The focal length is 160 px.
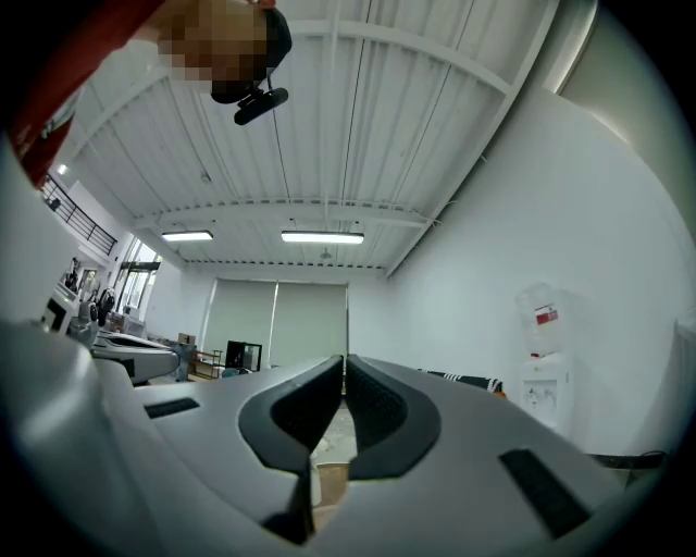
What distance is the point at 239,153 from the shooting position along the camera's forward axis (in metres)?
1.322

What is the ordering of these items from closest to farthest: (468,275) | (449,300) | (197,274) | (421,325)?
(468,275) < (449,300) < (421,325) < (197,274)

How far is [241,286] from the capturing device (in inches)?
135.83

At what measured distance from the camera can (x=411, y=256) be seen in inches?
113.92

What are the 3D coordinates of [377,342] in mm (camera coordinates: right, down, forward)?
(587, 1374, 3284)

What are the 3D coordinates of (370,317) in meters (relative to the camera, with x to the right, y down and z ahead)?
(0.439, 0.872, 3.464)

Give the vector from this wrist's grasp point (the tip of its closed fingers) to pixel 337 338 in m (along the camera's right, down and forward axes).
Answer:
(-0.252, 1.267, 3.245)

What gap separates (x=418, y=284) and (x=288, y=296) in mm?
2692

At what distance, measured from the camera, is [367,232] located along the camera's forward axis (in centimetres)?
263.1

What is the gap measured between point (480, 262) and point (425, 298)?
1.086 m

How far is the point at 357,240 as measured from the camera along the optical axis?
2240 mm

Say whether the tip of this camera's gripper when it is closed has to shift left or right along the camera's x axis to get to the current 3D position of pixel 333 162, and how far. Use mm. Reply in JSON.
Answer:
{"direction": "left", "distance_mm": 171}

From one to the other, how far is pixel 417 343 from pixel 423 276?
1.086 m

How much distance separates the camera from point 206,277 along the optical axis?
324.8cm

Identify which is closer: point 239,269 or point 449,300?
point 449,300

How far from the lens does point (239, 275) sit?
3.414 metres

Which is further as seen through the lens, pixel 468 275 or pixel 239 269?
pixel 239 269

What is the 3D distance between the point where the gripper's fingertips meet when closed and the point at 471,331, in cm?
192.6

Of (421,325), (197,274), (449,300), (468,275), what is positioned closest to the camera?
(468,275)

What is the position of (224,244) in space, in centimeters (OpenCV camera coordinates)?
(-247.3, -64.1, 275.6)

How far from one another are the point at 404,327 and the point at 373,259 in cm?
152.7

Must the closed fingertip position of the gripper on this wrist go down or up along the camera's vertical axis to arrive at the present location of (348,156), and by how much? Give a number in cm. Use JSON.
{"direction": "up", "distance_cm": 131.1}

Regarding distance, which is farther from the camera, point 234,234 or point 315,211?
point 234,234

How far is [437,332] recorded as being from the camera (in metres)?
2.006

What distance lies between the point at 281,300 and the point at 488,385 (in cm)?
372.2

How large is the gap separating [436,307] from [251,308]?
11.838 feet

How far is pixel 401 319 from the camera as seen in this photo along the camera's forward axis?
309.7cm
